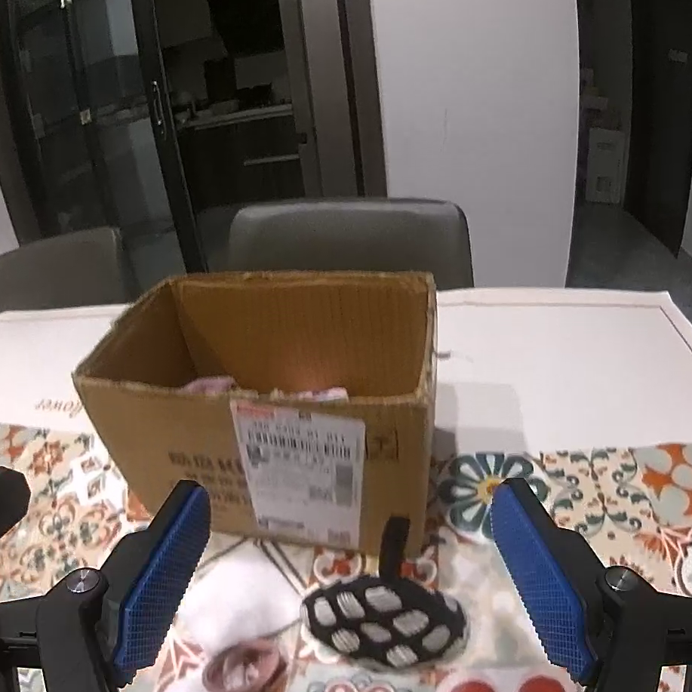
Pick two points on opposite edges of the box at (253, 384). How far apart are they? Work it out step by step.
Physical size ≈ 20.2 cm
Opposite edges: (246, 534), (260, 272)
Size in pixels = √((260 - 246)² + (534 - 272)²) = 262 px
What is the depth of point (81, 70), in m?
1.257
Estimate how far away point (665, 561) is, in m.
0.265
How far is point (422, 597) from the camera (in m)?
0.222
